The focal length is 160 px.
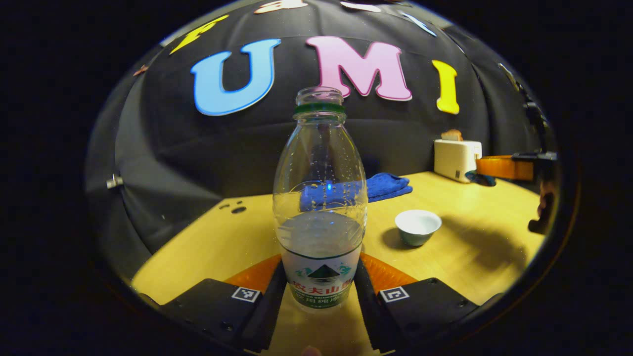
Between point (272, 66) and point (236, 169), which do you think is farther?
point (236, 169)

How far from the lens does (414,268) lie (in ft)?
0.547

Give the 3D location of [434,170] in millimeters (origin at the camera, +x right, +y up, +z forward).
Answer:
(510, 51, 545)

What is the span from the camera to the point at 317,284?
0.087 meters

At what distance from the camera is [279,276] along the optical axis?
95 mm

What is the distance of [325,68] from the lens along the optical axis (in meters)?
0.376

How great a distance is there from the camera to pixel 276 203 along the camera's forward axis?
0.092m

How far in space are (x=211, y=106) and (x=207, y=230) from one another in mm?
429

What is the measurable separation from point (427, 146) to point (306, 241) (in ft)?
2.077

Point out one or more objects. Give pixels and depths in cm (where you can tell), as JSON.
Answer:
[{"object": "water bottle", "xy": [321, 207]}, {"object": "boxy cream toaster", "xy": [457, 158]}, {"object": "teacup", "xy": [418, 227], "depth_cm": 22.8}, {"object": "pale wood-grain table", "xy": [207, 247], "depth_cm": 27.1}]

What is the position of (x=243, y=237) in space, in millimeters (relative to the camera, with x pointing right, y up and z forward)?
(-168, -148, 317)

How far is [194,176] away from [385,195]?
68.1 cm

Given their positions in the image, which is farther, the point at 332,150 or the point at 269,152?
the point at 269,152

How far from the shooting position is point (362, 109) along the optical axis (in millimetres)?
449

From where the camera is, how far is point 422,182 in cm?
47.8

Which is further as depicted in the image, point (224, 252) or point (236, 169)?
point (236, 169)

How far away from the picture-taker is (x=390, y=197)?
43.2cm

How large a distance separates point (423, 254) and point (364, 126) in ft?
1.436
